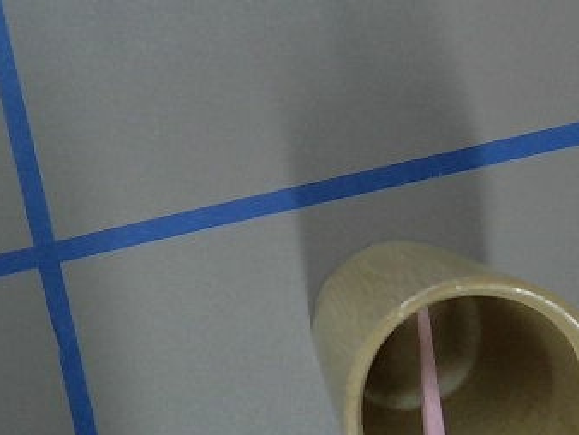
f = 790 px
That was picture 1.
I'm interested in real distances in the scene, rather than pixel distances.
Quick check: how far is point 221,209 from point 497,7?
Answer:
15.1 centimetres.
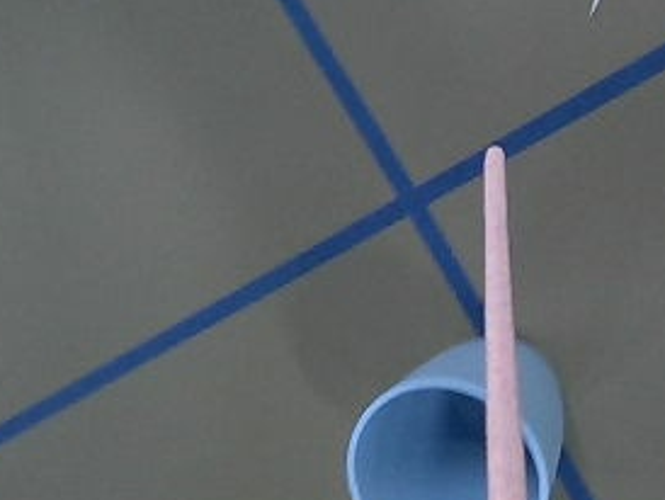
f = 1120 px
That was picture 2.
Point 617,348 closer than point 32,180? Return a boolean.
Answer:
True
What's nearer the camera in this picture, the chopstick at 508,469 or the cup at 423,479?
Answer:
The chopstick.
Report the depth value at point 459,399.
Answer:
52.4 centimetres.
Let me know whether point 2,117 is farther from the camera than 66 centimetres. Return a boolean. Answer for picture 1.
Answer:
False
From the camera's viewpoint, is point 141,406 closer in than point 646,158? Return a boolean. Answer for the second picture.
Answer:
False
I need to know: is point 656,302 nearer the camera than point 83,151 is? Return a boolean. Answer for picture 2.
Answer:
True
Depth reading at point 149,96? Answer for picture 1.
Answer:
35.1 centimetres.
